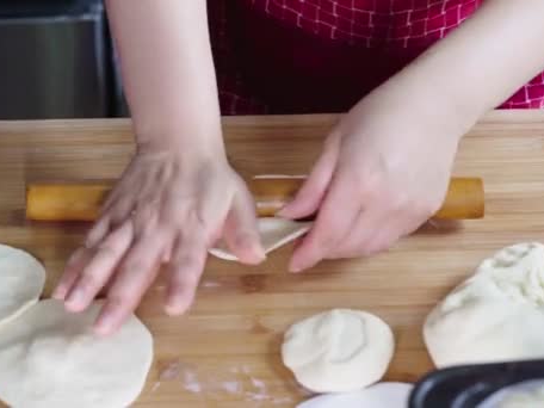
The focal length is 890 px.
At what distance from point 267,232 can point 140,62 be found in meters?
0.22

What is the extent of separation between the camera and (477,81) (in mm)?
900

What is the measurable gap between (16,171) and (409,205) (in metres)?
0.46

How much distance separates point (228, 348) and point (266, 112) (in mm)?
476

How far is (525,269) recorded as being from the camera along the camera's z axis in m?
0.88

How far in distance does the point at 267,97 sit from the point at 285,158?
19 centimetres

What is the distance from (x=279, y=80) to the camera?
3.88 feet

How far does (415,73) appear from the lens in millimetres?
888

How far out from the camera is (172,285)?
81cm

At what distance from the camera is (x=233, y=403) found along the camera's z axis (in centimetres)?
78

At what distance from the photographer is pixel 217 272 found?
0.92m

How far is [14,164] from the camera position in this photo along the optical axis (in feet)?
3.41

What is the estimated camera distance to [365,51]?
111cm

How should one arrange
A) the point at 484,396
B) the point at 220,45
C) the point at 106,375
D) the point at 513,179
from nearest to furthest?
1. the point at 484,396
2. the point at 106,375
3. the point at 513,179
4. the point at 220,45

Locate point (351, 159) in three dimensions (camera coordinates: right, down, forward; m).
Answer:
(0.08, -0.04, 0.86)

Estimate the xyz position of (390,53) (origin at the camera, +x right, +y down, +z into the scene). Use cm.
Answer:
(15, -19, 111)

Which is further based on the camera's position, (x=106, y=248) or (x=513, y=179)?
(x=513, y=179)

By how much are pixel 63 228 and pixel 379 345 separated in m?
0.37

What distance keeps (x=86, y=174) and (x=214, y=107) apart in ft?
0.66

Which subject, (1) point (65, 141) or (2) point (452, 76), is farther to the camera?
(1) point (65, 141)

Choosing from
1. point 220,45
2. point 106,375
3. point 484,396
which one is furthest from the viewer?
point 220,45

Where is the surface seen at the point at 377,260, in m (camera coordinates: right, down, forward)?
(0.11, 0.06, 0.92)

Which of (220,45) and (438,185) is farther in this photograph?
(220,45)
